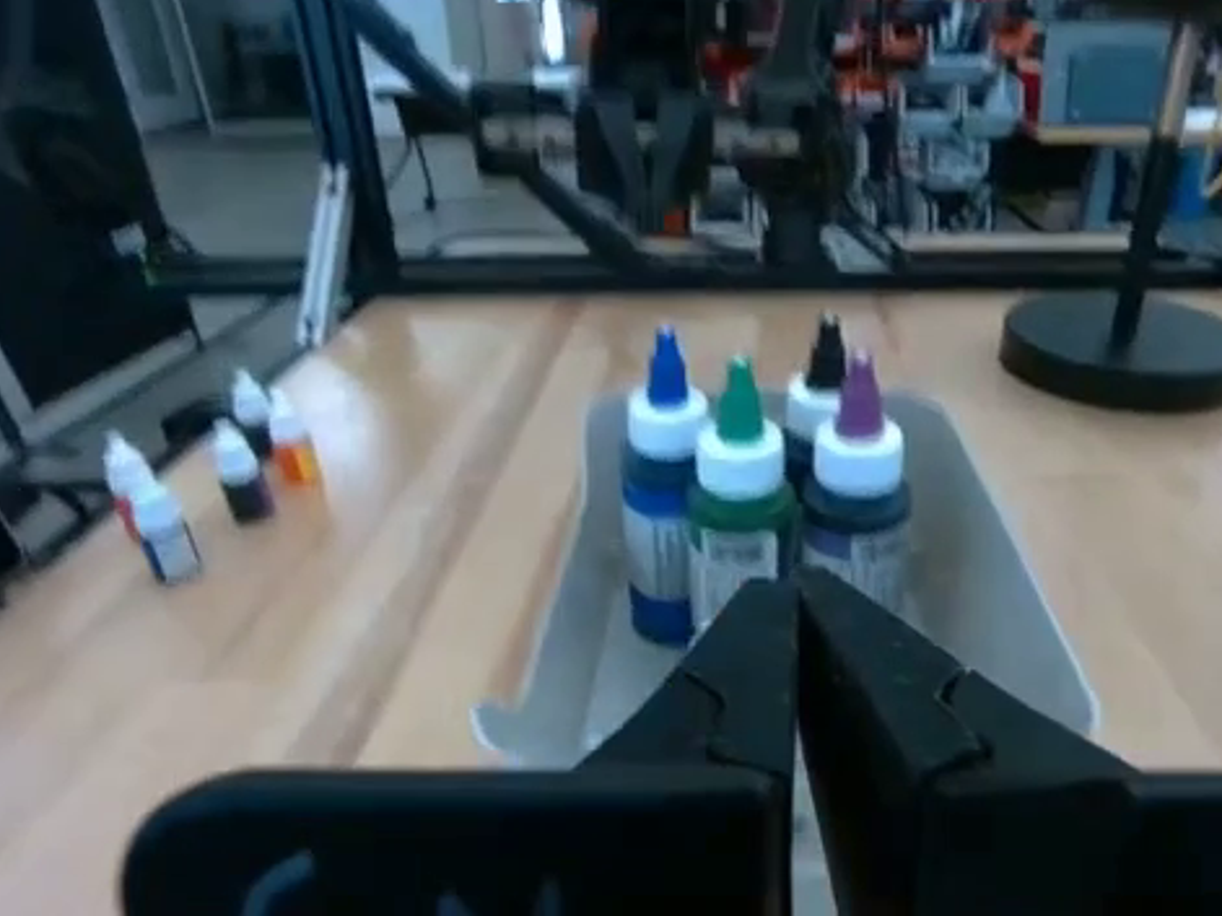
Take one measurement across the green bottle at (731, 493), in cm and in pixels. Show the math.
Real span ~ 3.2 cm
Endpoints: (688, 493), (792, 493)
Apparent span = 792 - 688 = 104 px
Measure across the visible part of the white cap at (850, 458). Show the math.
Real span ~ 2.6 cm
Endpoints: (815, 458), (904, 458)
Apparent span = 904 - 815 = 89 px
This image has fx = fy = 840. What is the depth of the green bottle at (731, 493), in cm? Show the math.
Distance = focal length * real span / apparent span = 840 * 3.2 / 104 = 25.8 cm
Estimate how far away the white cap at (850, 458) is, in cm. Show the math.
Distance = focal length * real span / apparent span = 840 * 2.6 / 89 = 24.5 cm
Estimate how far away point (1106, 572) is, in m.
0.359
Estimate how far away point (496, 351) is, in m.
0.603
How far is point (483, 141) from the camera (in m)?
0.443
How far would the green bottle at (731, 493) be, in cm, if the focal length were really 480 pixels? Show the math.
Distance = focal length * real span / apparent span = 480 * 3.2 / 104 = 14.8 cm
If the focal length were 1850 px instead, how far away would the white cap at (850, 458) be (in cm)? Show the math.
Distance = focal length * real span / apparent span = 1850 * 2.6 / 89 = 54.0 cm
